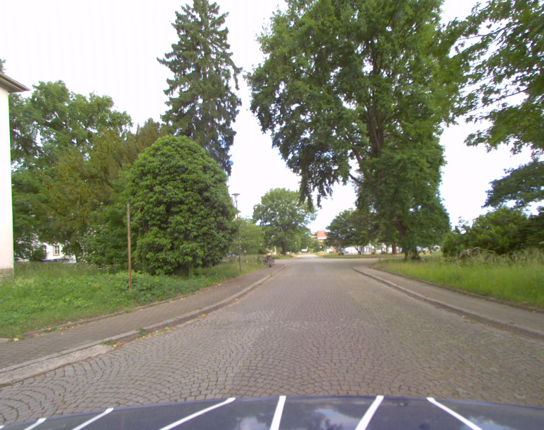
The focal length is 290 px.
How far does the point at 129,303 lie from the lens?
26.3 feet

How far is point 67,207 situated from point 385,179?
21.8 metres

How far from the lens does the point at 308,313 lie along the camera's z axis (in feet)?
24.5

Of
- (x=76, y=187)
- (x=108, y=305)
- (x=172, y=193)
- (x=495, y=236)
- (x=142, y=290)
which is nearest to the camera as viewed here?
(x=108, y=305)

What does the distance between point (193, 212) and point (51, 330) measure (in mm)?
7588

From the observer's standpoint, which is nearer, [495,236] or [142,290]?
[142,290]

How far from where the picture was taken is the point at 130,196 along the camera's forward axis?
13.5m

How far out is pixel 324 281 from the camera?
14.8m

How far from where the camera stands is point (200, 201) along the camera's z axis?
12858 millimetres

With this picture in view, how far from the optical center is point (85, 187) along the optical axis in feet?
66.0

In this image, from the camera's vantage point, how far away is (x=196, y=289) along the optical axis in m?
11.1

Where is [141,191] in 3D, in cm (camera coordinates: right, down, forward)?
(-570, -97, 1310)

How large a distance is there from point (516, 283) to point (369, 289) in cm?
521

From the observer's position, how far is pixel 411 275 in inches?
556

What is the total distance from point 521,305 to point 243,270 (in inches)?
624

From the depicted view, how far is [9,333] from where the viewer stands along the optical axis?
18.5ft

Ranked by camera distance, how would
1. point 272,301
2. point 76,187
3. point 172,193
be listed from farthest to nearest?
point 76,187
point 172,193
point 272,301

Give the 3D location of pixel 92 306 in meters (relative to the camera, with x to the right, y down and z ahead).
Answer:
(-4.59, 2.36, 7.32)

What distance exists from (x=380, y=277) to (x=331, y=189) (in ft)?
73.1

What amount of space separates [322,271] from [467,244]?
950cm

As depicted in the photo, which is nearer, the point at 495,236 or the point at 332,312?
the point at 332,312

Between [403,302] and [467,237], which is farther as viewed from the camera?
[467,237]

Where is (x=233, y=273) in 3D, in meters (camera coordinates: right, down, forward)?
(-2.25, 3.39, 16.49)
